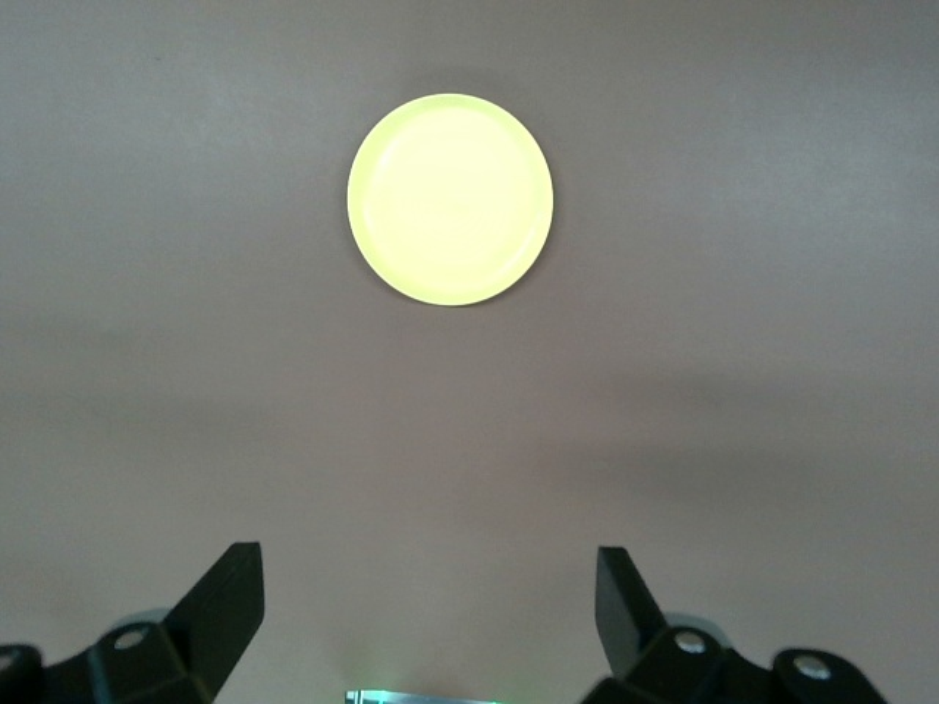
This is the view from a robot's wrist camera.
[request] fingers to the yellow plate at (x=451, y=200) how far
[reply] 412 millimetres
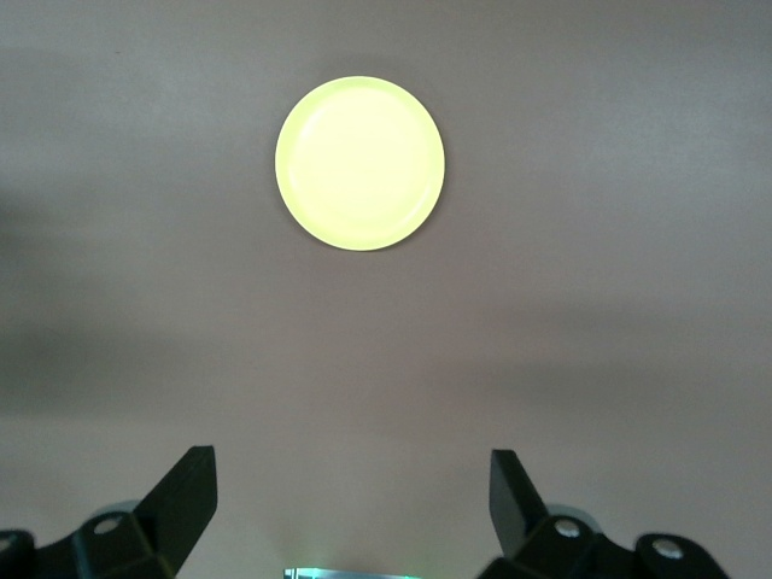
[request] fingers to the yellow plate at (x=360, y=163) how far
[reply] 413 millimetres
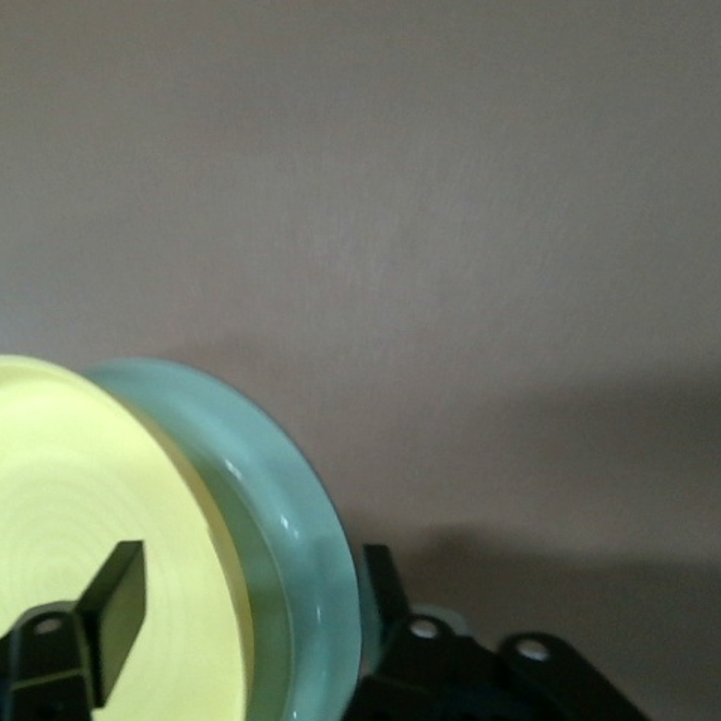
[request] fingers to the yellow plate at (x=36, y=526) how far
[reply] 120 millimetres
